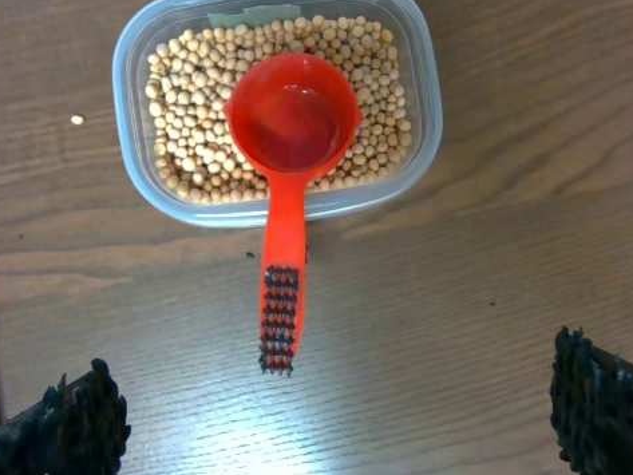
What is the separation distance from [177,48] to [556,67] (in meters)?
0.25

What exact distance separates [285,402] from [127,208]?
0.16 meters

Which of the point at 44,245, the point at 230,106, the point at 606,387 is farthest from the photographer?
the point at 44,245

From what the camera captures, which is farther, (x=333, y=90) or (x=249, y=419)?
(x=249, y=419)

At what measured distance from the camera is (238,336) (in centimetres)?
28.5

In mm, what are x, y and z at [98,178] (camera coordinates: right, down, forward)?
(-142, -38, 282)

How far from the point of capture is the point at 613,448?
0.07 m

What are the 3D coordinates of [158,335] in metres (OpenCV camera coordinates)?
(-0.103, 0.064, 0.284)

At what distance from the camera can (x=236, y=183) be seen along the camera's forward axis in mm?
235

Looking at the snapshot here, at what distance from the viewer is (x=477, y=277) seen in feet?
0.95

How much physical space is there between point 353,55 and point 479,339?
0.648 feet

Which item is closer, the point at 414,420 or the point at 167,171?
the point at 167,171

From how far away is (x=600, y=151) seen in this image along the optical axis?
293 millimetres

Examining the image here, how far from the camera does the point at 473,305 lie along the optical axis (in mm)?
290

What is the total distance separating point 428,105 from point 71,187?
22.8 cm

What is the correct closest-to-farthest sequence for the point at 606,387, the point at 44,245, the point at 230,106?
the point at 606,387, the point at 230,106, the point at 44,245

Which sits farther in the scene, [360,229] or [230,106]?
[360,229]

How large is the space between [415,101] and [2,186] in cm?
26.4

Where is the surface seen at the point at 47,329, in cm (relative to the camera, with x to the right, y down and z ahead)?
(-17.4, 6.0, 28.1)

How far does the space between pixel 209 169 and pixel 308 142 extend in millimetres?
56

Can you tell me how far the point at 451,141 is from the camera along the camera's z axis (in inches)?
11.41

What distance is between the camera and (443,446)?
289mm

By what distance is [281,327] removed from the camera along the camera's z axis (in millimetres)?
204
